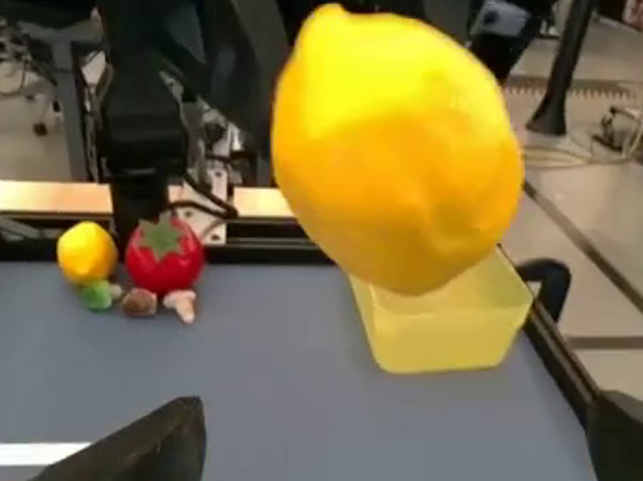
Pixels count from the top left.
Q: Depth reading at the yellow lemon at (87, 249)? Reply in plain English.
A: Its depth is about 54.1 centimeters.
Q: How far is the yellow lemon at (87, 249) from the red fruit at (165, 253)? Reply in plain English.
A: roughly 7.2 centimeters
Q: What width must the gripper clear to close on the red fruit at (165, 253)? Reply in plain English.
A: My estimate is 6.7 centimeters.
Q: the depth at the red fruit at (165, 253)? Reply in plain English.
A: Looks like 53.6 centimeters.
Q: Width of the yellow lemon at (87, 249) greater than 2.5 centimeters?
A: Yes.
